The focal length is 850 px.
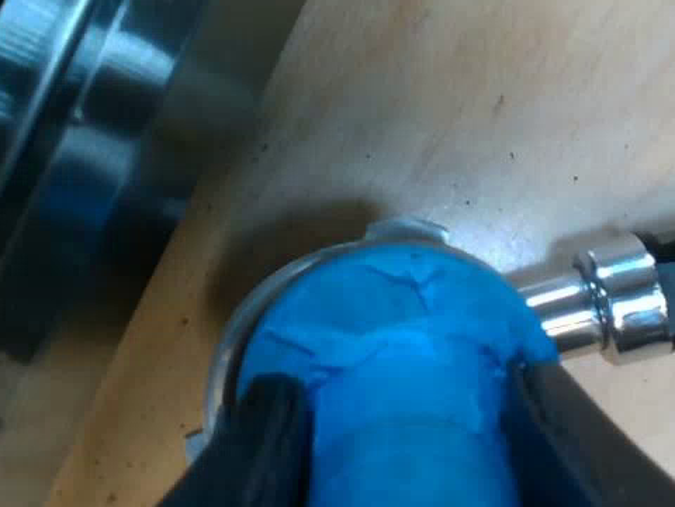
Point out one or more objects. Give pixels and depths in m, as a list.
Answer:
- tamper (394, 316): 0.118 m

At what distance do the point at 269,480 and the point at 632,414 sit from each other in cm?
12.2

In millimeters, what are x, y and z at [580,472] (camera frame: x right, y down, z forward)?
(25, 23, 88)

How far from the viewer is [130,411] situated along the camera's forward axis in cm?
18.4

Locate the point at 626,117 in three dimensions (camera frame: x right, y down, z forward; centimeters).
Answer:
(6.3, -3.0, 18.5)

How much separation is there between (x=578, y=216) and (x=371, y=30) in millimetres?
61

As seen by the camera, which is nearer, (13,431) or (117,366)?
(13,431)

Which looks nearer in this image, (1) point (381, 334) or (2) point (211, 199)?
(1) point (381, 334)

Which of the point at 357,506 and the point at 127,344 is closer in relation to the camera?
the point at 357,506

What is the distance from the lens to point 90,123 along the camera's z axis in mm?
128

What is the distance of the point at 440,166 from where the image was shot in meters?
0.18

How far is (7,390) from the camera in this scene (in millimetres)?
131

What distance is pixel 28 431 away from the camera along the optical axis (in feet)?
0.44

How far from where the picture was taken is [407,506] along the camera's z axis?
0.298ft

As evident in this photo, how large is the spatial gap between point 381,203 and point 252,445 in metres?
0.10

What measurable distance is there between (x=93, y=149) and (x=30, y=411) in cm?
4.1

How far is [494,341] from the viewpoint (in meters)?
0.12

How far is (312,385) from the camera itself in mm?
117
